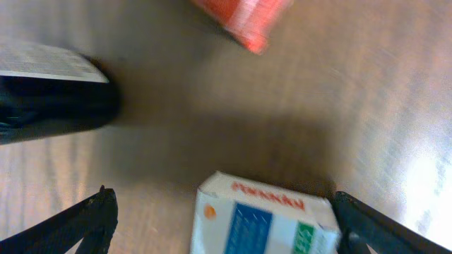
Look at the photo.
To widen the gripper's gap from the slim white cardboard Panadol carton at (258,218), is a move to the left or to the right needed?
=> Left.
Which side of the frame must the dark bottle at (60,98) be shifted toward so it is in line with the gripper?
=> Right.
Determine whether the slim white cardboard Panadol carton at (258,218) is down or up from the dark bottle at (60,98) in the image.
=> Down.
